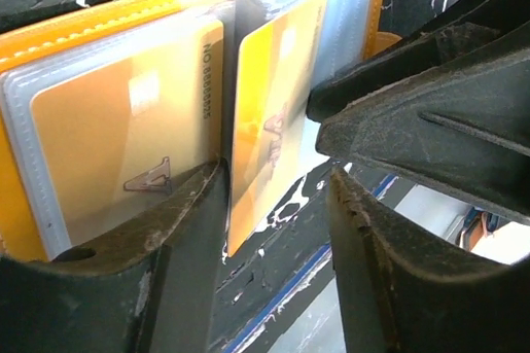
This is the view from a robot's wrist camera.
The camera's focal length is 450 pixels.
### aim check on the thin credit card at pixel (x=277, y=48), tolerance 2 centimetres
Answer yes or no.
No

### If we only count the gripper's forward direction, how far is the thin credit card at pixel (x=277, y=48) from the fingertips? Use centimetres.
2.1 centimetres

